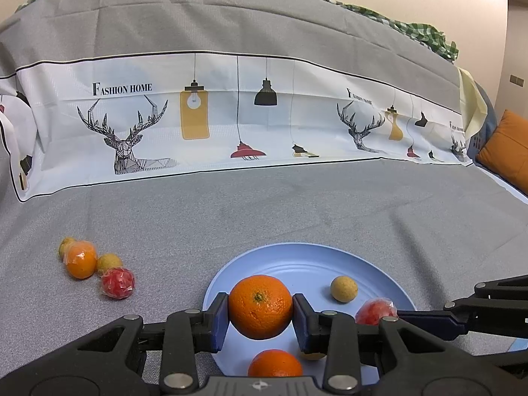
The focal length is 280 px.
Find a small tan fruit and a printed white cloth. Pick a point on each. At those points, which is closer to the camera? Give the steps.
Small tan fruit: at (344, 289), depth ≈ 26.4 cm
Printed white cloth: at (233, 113), depth ≈ 58.9 cm
Comparison: 26.4 < 58.9
Closer: small tan fruit
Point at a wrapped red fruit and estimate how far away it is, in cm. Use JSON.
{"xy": [118, 283], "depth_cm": 22.6}
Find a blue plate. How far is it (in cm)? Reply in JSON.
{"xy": [371, 278], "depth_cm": 28.7}
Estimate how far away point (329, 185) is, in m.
0.512
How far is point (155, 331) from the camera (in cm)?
9.3
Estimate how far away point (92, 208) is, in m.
0.350
